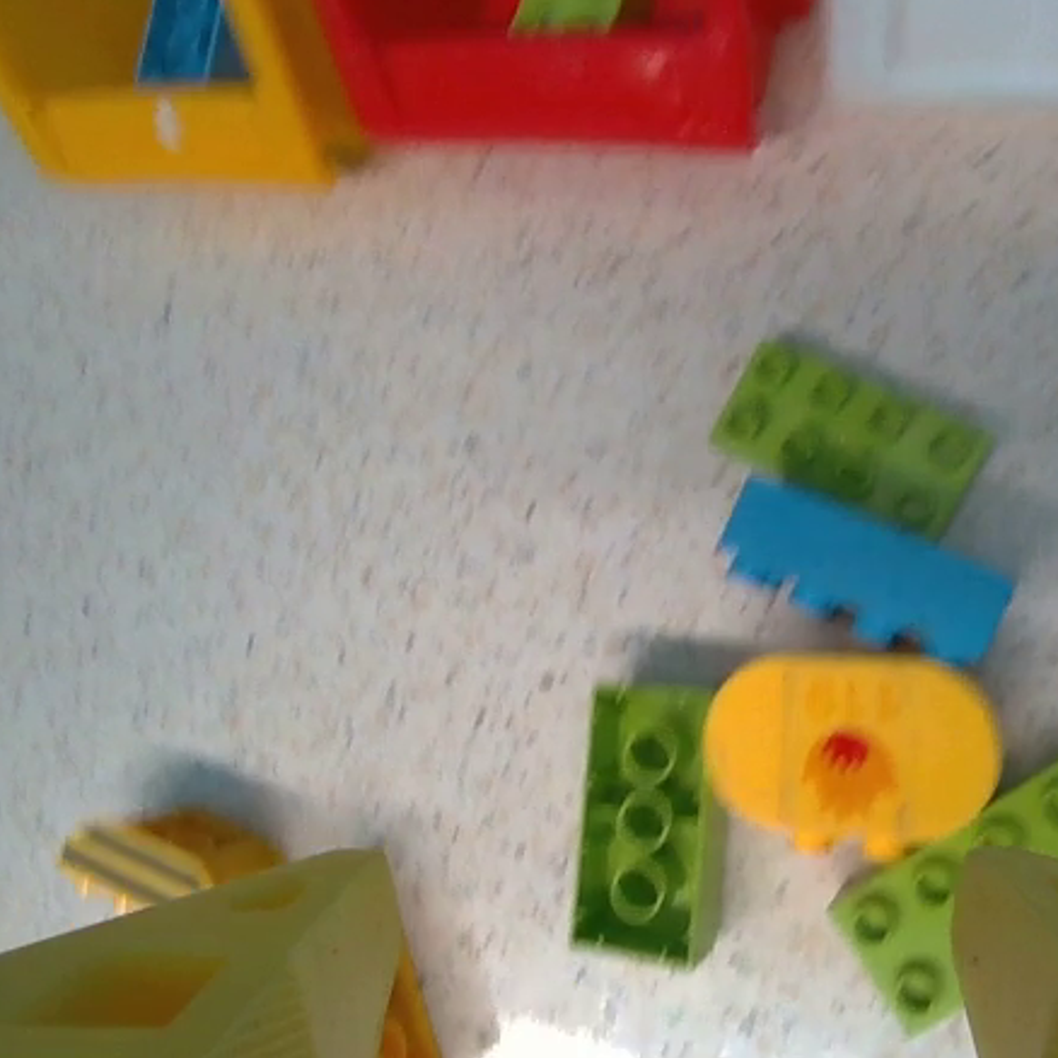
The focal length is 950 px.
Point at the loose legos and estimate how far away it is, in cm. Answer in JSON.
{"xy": [849, 440], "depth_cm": 23.4}
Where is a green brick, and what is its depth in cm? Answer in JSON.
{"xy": [648, 822], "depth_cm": 22.9}
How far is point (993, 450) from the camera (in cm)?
23.2
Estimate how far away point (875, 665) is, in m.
0.204
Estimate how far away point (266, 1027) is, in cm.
6.6
